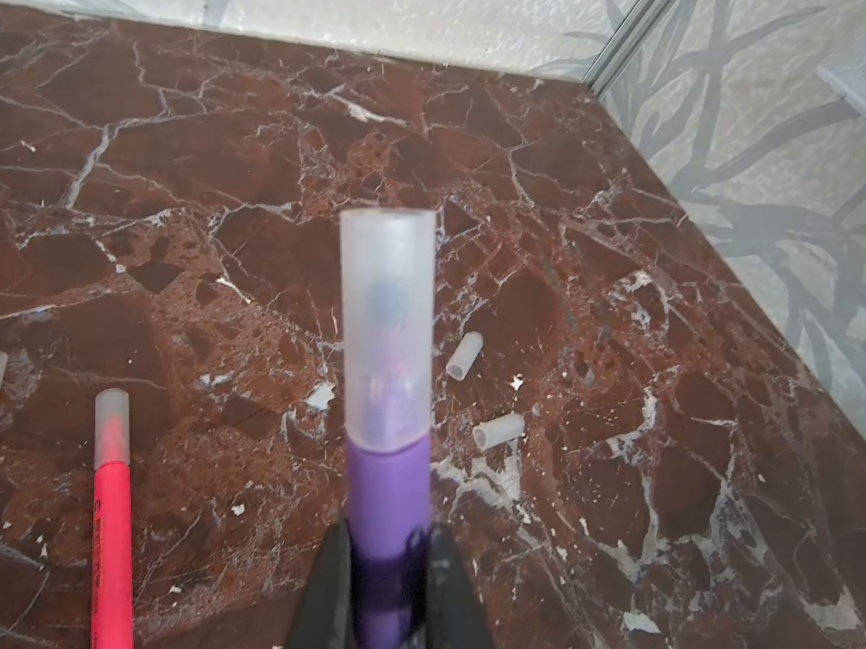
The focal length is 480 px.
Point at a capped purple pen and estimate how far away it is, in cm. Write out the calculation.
Position in the image: (388, 483)
Endpoints: (347, 459), (429, 459)
Size in the image = 429 - 347 = 82 px
True size ~ 1.3 cm
Distance = focal length * true size / size in the image = 480 * 1.3 / 82 = 7.6 cm
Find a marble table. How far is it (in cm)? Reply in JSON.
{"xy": [226, 183], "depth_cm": 37.7}
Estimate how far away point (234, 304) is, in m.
0.322
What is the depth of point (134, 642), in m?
0.214
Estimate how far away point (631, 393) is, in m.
0.419
